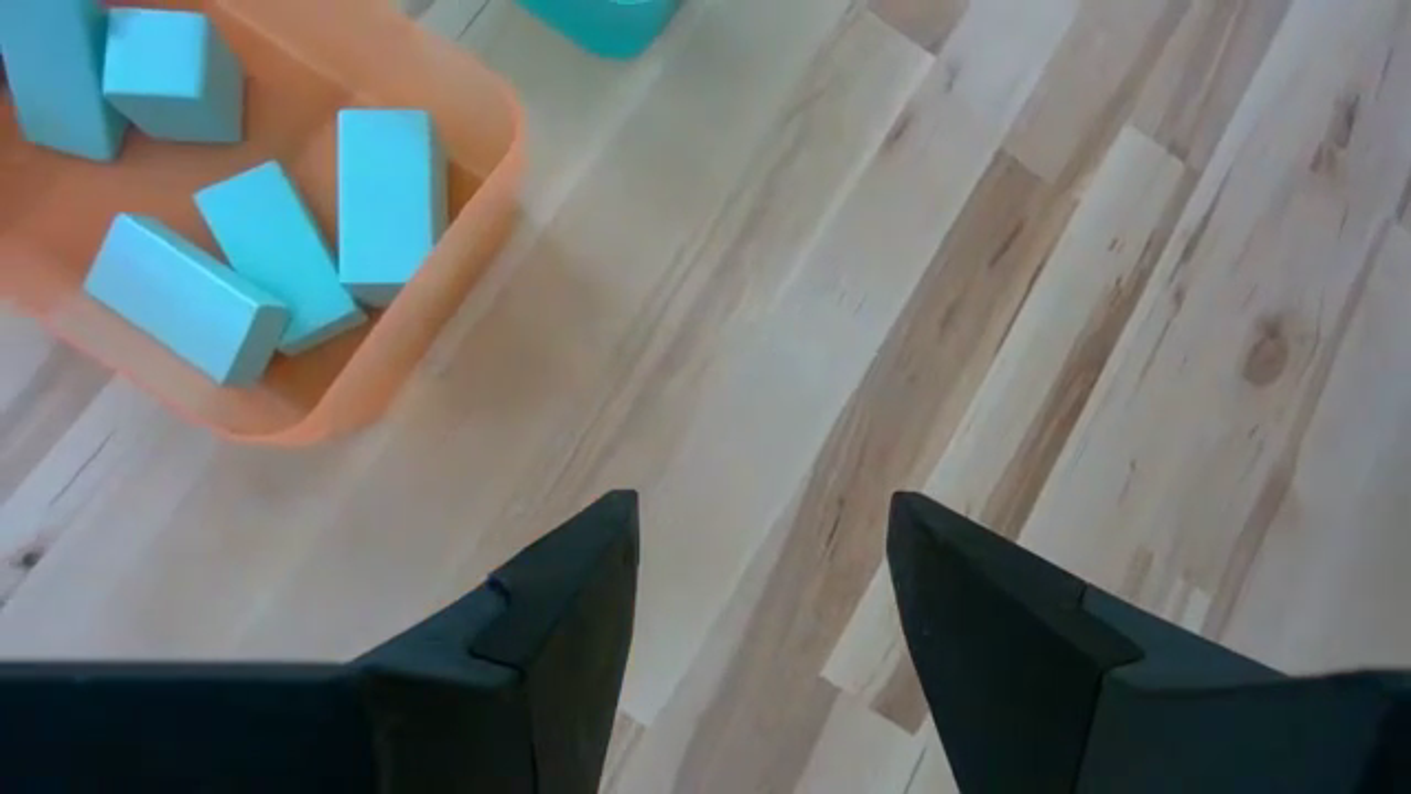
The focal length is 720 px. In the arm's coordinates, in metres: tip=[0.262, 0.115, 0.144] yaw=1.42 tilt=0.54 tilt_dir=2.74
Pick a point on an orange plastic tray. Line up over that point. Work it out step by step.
Orange plastic tray: at (336, 54)
Where the gripper would land: (678, 528)
Gap right in the picture ~ -0.127 m
Gap up in the picture ~ 0.170 m
Picture right, in the arm's axes = (cos(yaw), sin(yaw)) = (cos(1.42), sin(1.42)) = (0.150, 0.989)
Picture up, in the arm's axes = (-sin(yaw), cos(yaw)) = (-0.989, 0.150)
Move = gap right * picture right + gap up * picture up = -0.127 * (0.150, 0.989) + 0.170 * (-0.989, 0.150) = (-0.187, -0.100) m
Target = tip + move = (0.262, 0.115) + (-0.187, -0.100) = (0.075, 0.015) m
Length of the move = sqrt((-0.187)**2 + (-0.100)**2) = 0.212 m
Already lined up (within 0.02 m)? 0.212 >= 0.02, so no
